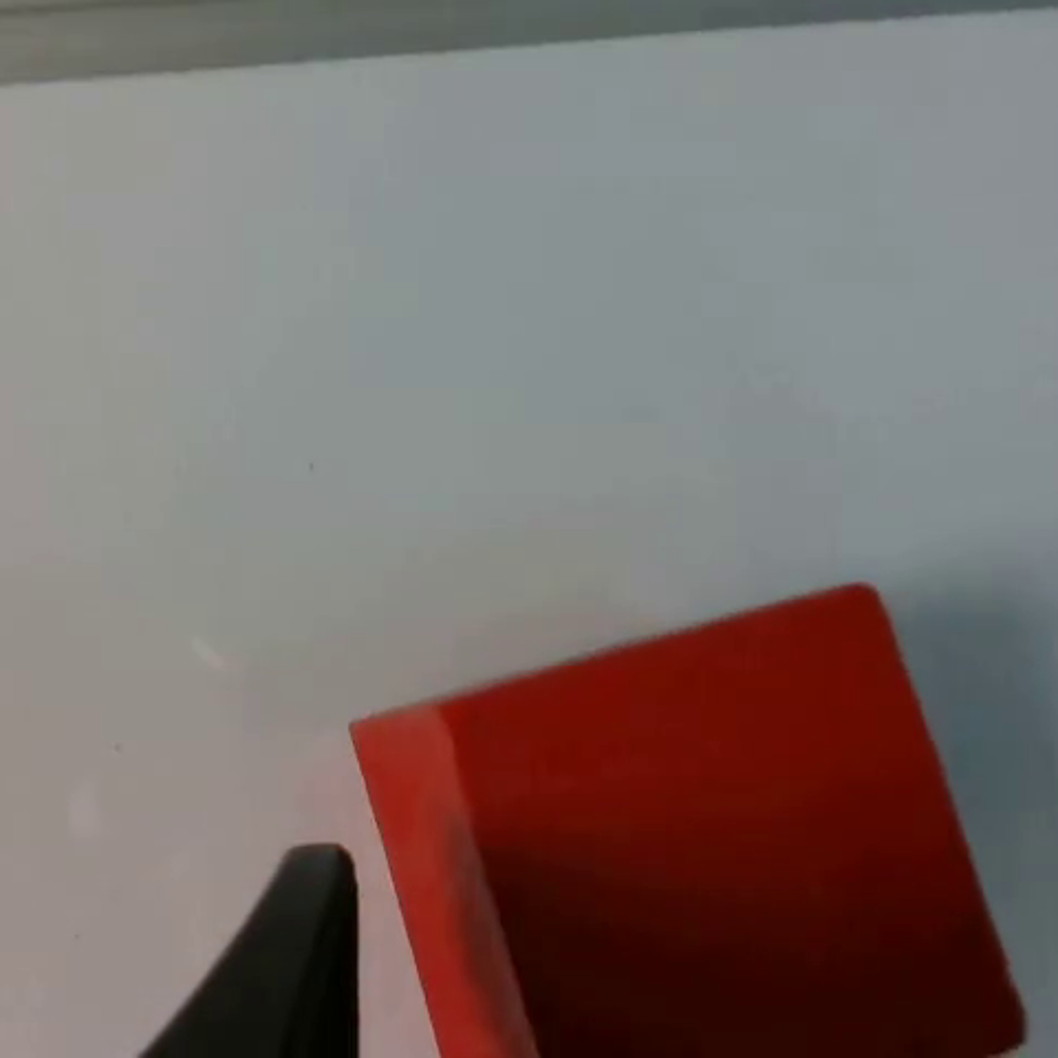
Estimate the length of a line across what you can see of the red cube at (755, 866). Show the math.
Actual size ≈ 6.6 cm
Opposite edges: (415, 960), (955, 811)
Size in the image = √((955 − 415)² + (960 − 811)²) = 560 px
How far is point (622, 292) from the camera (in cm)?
20.1
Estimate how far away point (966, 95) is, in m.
0.22
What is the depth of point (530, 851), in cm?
12.9
